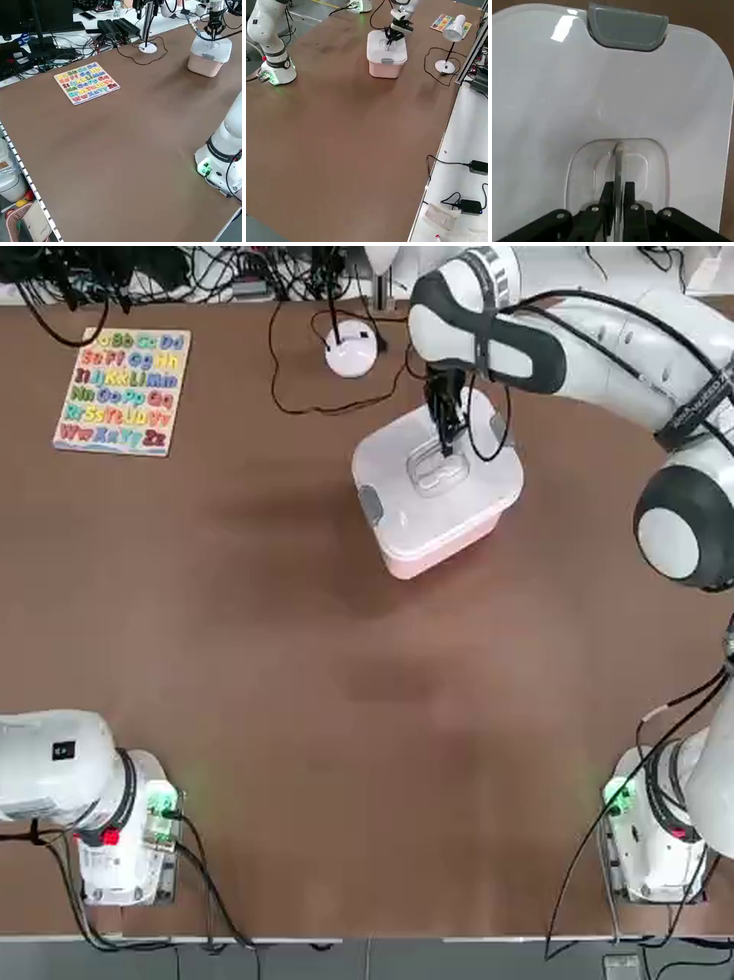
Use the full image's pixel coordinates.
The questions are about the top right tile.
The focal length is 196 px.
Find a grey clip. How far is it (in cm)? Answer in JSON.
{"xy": [627, 28], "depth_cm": 15.3}
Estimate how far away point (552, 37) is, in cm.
14.1
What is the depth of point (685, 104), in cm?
18.4
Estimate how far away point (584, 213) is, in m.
0.10
